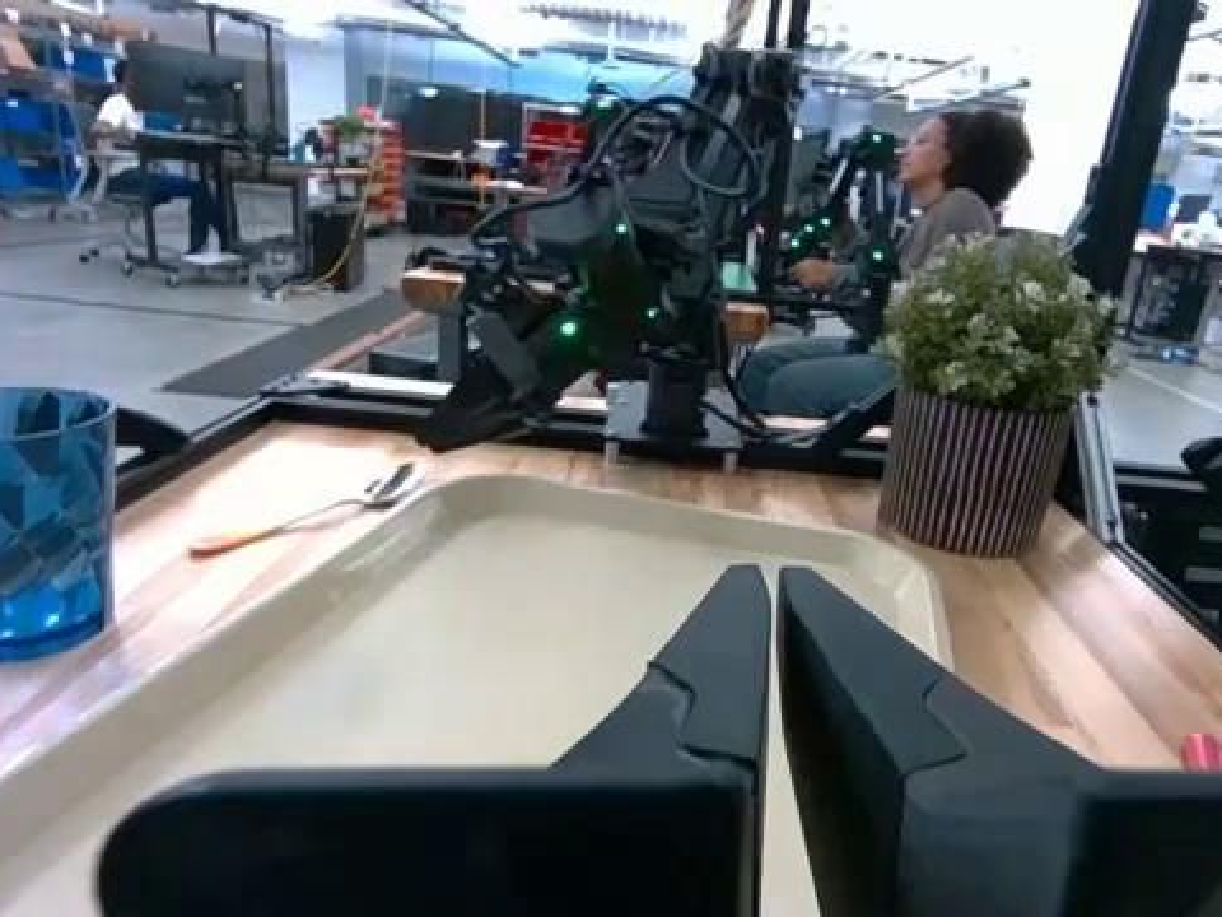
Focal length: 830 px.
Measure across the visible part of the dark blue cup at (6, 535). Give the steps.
Physical size: about 13.1 cm
Opposite edges: (6, 388), (6, 661)
Size in the image = 661 - 388 = 273 px
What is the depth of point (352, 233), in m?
4.54
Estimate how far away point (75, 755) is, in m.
0.30
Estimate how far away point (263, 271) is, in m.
4.53
